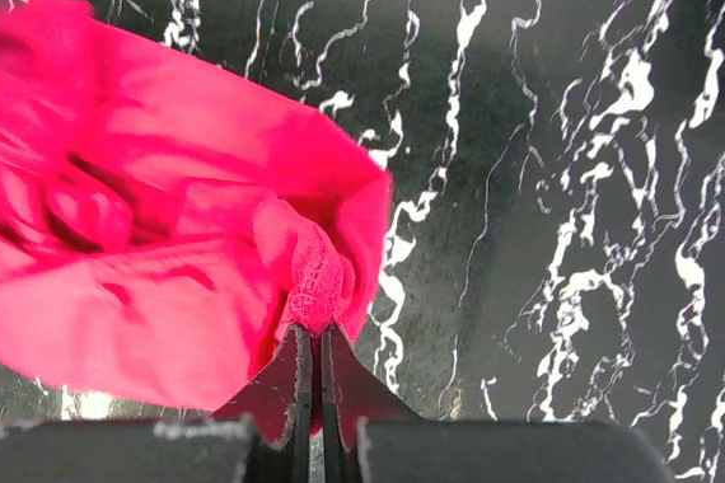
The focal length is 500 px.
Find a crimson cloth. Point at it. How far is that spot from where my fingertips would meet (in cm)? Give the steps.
Where the fingertips would meet: pixel (317, 333), depth ≈ 14.9 cm
Crimson cloth: pixel (153, 211), depth ≈ 31.3 cm
Ahead = object depth - fingertip depth = 31.3 - 14.9 = 16.4 cm
Right of the fingertips ≈ -10.5 cm
Down from the fingertips ≈ -5.5 cm
Distance = √(ahead² + right² + down²) = √(16.4² + (-10.5)² + (-5.5)²) = 20.2 cm
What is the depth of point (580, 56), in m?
0.34
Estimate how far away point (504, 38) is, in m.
0.33
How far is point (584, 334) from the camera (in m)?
0.36
